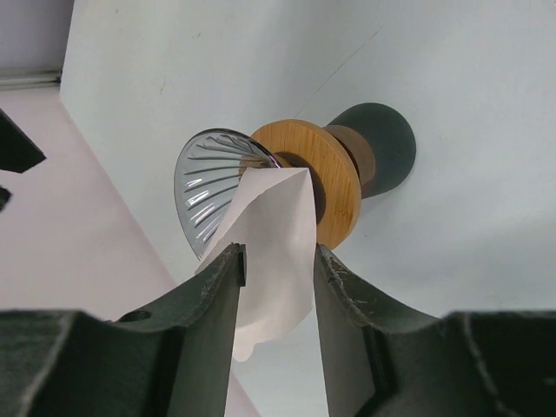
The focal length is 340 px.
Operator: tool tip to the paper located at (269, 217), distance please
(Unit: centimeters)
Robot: Close to 2.5 centimeters.
